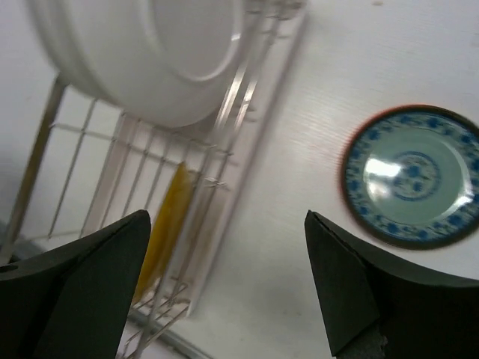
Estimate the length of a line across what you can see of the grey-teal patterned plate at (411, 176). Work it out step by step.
True size ≈ 15.3 cm
Opposite edges: (409, 105), (409, 248)
Size in pixels = 248 − 105 = 143 px
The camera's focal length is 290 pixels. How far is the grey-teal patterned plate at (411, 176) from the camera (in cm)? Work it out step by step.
Distance = focal length × true size / size in pixels = 290 × 15.3 / 143 = 31.0 cm
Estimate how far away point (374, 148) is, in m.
0.32
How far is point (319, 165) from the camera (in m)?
0.35
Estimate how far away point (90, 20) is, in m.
0.19
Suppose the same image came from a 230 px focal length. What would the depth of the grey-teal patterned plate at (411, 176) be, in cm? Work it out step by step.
Distance = focal length × true size / size in pixels = 230 × 15.3 / 143 = 24.6 cm
